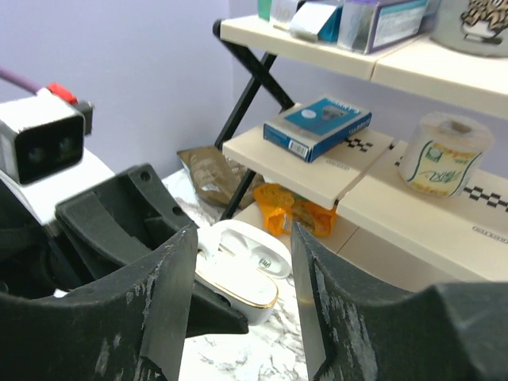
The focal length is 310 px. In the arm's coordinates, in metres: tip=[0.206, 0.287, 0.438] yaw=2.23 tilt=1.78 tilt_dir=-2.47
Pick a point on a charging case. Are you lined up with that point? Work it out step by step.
Charging case: pixel (236, 261)
Spot straight below the gripper: (243, 282)
Gap right in the picture ≈ -0.004 m
Gap up in the picture ≈ 0.013 m
Picture right, in the arm's axes = (cos(yaw), sin(yaw)) = (cos(2.23), sin(2.23)) = (-0.612, 0.790)
Picture up, in the arm's axes = (-sin(yaw), cos(yaw)) = (-0.790, -0.612)
Move = gap right · picture right + gap up · picture up = -0.004 · (-0.612, 0.790) + 0.013 · (-0.790, -0.612) = (-0.008, -0.011) m
Goal = tip + move = (0.206, 0.287) + (-0.008, -0.011) = (0.198, 0.276) m
Distance to move = √((-0.008)² + (-0.011)²) = 0.014 m
Lined up (within 0.02 m)? 0.014 < 0.02, so yes
